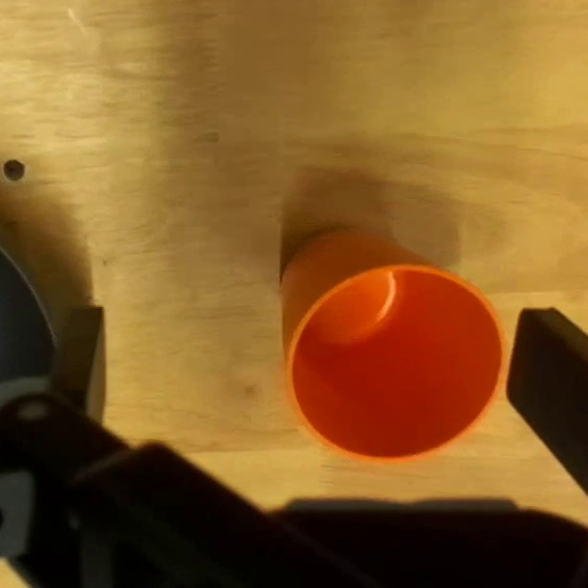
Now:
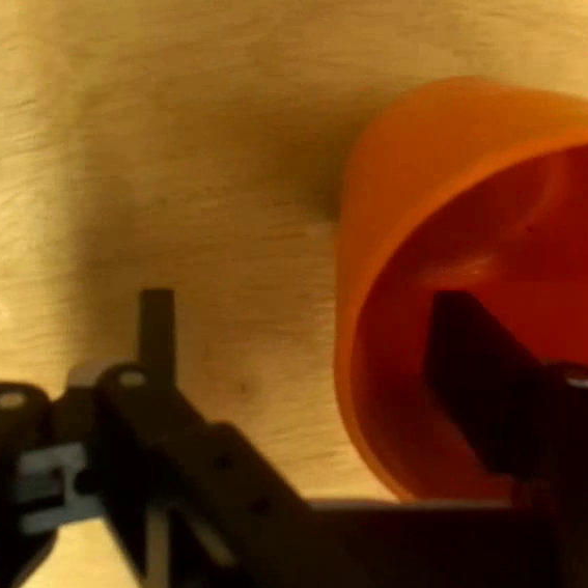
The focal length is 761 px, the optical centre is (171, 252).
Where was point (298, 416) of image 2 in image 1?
[279, 407]
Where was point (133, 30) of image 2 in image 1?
[205, 192]
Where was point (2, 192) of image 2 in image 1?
[121, 274]
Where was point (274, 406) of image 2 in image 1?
[267, 401]
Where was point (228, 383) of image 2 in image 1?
[241, 388]
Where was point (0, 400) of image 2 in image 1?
on the gripper
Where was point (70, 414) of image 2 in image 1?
on the gripper
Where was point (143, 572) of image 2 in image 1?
on the gripper
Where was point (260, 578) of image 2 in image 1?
on the gripper
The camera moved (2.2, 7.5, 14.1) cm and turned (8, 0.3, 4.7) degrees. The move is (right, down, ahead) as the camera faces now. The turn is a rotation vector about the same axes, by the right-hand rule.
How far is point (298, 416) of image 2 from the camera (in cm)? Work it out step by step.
In image 1: (279, 407)
Lens distortion: small
With the camera's turn undone = (279, 407) rotated by (-8, -0.3, -4.7) degrees = (296, 512)
Disparity in y = 512 − 416 = 96 px
Pixels from centre = 512 − 252 = 260 px
Depth = (focal length × move down − pixels from centre × move ahead) / disparity = (761 × 7.5 − 260 × 14.1) / 96 = (5707.5 − 3666) / 96 = 2041.5 / 96 = 21.3 cm
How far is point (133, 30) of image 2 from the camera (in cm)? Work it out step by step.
In image 1: (205, 192)
Lens distortion: small
With the camera's turn undone = (205, 192) rotated by (-8, -0.3, -4.7) degrees = (200, 296)
Disparity in y = 296 − 30 = 266 px
Pixels from centre = 296 − 252 = 44 px
Depth = (focal length × move down − pixels from centre × move ahead) / disparity = (761 × 7.5 − 44 × 14.1) / 266 = (5707.5 − 620.4) / 266 = 5087.1 / 266 = 19.1 cm
